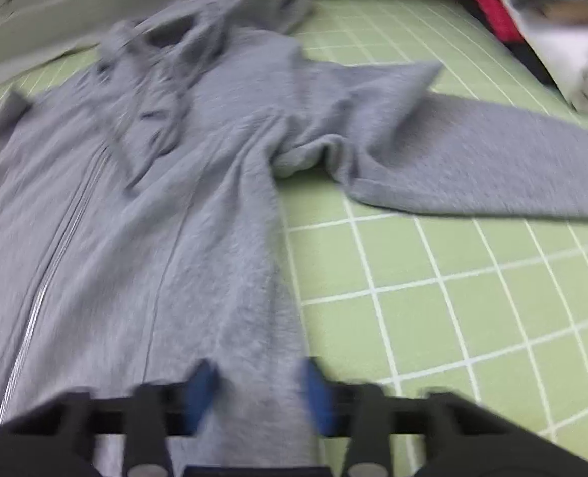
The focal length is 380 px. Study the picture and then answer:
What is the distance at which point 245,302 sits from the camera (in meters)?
0.161

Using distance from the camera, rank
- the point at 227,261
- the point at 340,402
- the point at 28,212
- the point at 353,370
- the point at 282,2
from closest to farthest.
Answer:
the point at 340,402 → the point at 353,370 → the point at 227,261 → the point at 28,212 → the point at 282,2

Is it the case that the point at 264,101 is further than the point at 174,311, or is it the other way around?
the point at 264,101

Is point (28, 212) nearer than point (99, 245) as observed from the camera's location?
No

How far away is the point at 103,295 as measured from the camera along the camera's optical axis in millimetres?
181

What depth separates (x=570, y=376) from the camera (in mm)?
147

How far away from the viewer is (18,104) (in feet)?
1.042

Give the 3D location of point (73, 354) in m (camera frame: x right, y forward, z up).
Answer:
(-0.112, 0.162, -0.057)

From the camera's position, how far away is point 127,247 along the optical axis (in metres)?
0.196

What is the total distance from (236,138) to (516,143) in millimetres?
207

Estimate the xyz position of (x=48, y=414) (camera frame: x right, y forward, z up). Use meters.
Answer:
(-0.056, 0.066, -0.039)

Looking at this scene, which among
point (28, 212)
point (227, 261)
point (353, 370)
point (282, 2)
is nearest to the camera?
point (353, 370)

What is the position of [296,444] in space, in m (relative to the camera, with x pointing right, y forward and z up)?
(0.002, 0.118, -0.072)

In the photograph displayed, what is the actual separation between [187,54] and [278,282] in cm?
25.8

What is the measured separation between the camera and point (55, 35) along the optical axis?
424 mm

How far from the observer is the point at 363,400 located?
8.4cm

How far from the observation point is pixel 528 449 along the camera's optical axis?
5.4cm

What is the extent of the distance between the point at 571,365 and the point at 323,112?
220mm

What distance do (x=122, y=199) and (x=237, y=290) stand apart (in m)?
0.113

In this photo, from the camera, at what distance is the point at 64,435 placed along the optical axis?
0.189 ft

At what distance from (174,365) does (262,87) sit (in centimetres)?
22.7

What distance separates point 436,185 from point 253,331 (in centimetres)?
14.6

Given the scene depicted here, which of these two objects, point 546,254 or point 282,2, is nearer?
point 546,254
